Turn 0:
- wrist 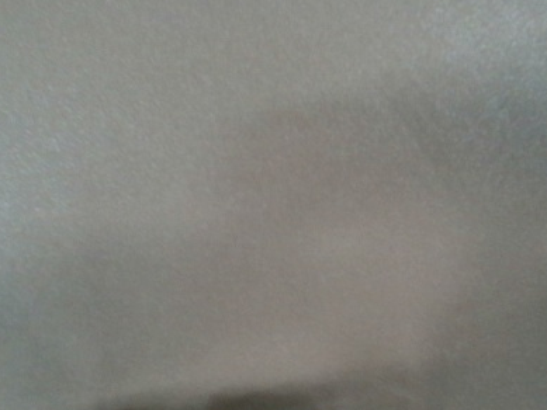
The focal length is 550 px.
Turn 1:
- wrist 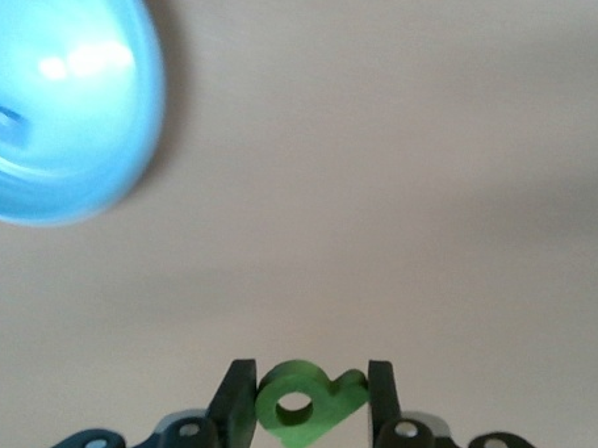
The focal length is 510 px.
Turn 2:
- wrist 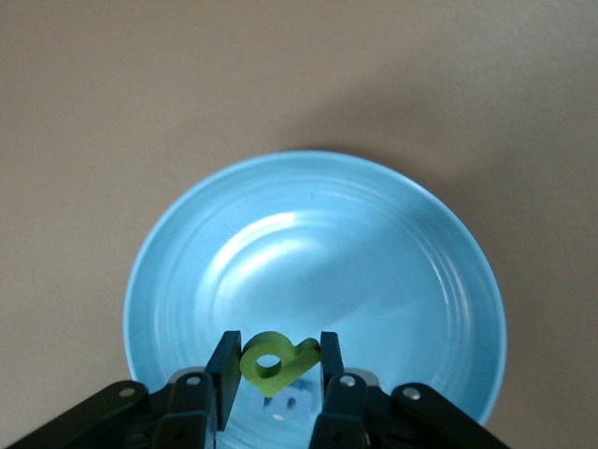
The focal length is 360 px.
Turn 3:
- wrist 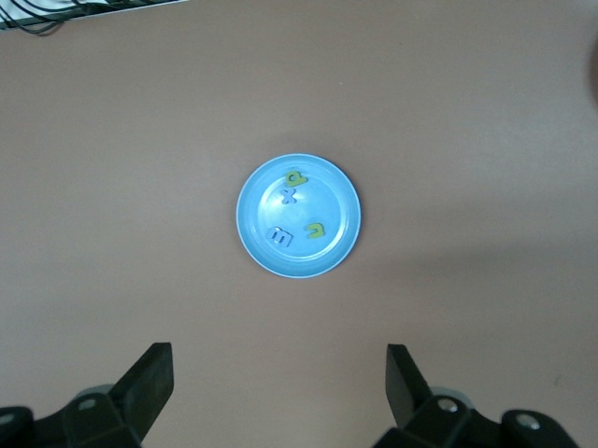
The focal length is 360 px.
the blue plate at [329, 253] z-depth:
59.5 cm.
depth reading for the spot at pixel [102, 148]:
62.5 cm.
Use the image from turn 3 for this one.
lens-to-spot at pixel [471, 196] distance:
57.9 cm.
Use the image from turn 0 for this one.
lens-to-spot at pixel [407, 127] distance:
13.9 cm.
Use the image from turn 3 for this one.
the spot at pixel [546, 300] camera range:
58.4 cm.
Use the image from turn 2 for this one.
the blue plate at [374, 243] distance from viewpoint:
19.9 cm.
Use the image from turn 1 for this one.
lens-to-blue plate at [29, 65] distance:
33.7 cm.
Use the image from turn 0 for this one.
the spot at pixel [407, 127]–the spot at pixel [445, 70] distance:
1.7 cm.
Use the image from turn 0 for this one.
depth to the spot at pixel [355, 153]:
14.0 cm.
